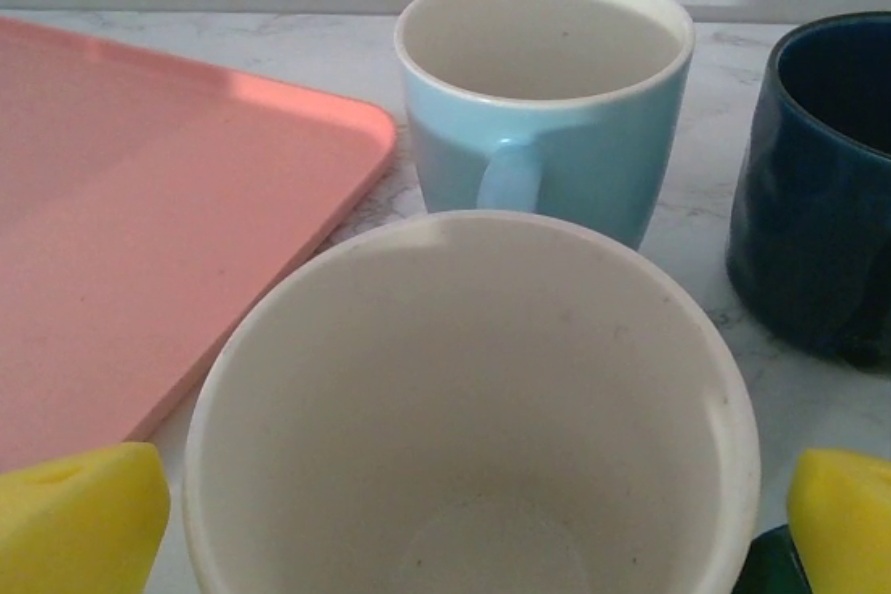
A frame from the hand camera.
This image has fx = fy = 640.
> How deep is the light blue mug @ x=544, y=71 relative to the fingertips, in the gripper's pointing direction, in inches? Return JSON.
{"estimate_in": 5.7}
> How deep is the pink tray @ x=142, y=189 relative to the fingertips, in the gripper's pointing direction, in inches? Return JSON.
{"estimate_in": 8.1}
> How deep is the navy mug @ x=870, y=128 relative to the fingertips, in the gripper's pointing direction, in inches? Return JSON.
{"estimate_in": 6.1}
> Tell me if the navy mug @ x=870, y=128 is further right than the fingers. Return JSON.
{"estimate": true}
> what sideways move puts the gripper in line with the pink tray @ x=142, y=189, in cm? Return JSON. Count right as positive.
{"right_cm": -15.8}
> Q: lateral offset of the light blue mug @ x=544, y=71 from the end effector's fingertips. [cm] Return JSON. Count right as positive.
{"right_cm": 2.1}
